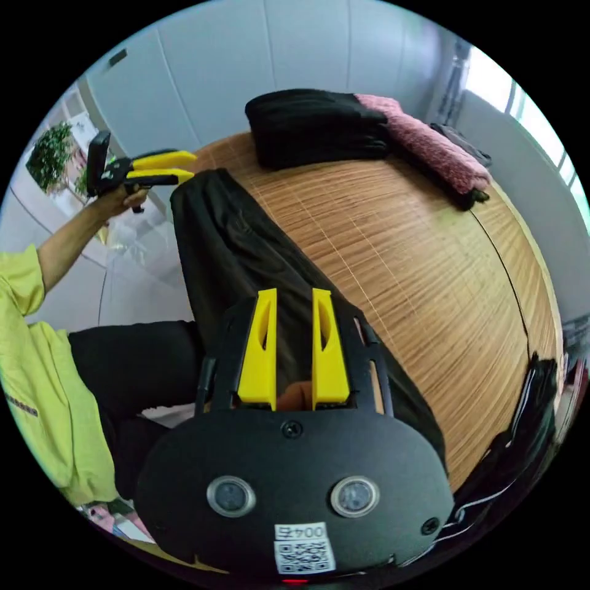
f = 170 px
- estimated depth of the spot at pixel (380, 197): 332 millimeters
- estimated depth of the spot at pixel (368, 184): 348 millimeters
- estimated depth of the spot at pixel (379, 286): 269 millimeters
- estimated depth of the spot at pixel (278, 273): 249 millimeters
